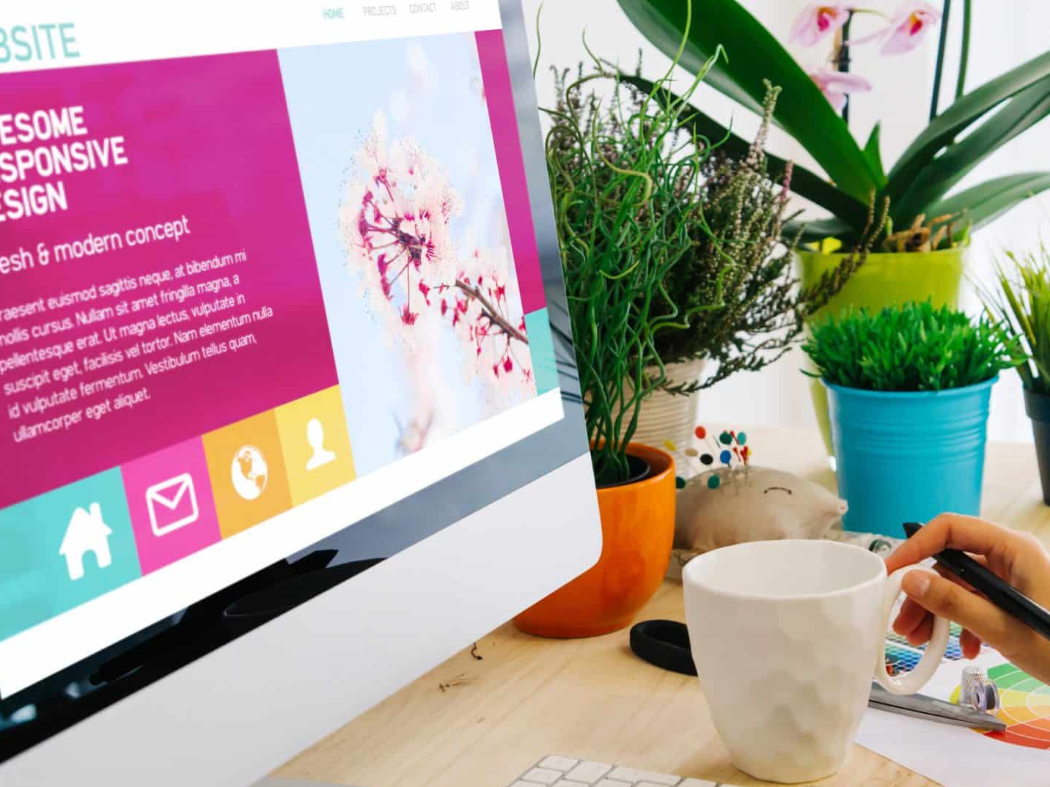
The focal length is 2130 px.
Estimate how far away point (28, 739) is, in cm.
78.7
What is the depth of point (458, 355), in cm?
97.7
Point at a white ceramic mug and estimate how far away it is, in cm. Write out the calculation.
Location: (792, 650)
Opposite edges: (792, 538), (798, 779)
Size in pixels = √((798 - 792)² + (779 - 538)²) = 241 px
Real size ≈ 11.0 cm
Distance from the camera = focal length × real size / size in pixels = 2130 × 11.0 / 241 = 97.2 cm
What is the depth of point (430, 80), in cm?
97.2
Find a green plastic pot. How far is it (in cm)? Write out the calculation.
Location: (881, 294)
Opposite edges: (811, 379), (959, 246)
Size in pixels = √((959 - 811)² + (379 - 246)²) = 199 px
Real size ≈ 13.8 cm
Distance from the camera = focal length × real size / size in pixels = 2130 × 13.8 / 199 = 147.7 cm
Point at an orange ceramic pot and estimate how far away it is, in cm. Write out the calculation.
Location: (619, 558)
Opposite edges: (566, 637), (674, 459)
Size in pixels = √((674 - 566)² + (637 - 459)²) = 208 px
Real size ≈ 11.4 cm
Distance from the camera = focal length × real size / size in pixels = 2130 × 11.4 / 208 = 116.7 cm
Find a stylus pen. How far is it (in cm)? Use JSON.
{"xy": [1012, 600], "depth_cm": 99.7}
